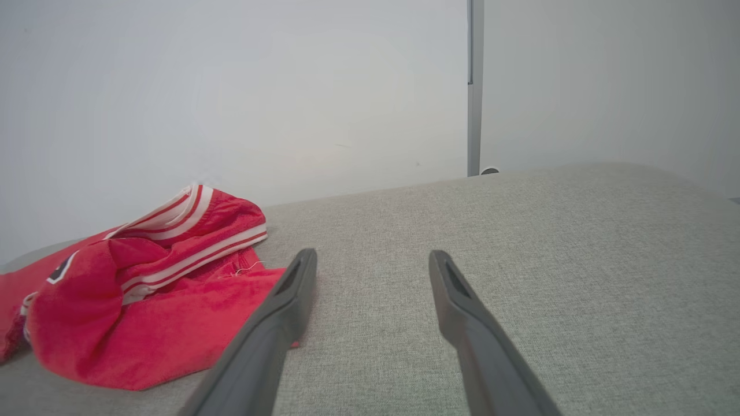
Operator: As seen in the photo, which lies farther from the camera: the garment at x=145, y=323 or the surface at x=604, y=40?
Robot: surface at x=604, y=40
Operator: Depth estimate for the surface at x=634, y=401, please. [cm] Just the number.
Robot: 13.5
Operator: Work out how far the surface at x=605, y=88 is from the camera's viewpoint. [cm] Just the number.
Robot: 50.3
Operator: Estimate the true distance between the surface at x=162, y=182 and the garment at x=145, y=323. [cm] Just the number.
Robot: 49.7
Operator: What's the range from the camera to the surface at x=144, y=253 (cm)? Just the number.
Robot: 24.4
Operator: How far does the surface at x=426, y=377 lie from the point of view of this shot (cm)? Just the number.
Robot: 16.5
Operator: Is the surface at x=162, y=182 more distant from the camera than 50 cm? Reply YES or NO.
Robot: YES
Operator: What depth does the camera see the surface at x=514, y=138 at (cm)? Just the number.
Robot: 55.3
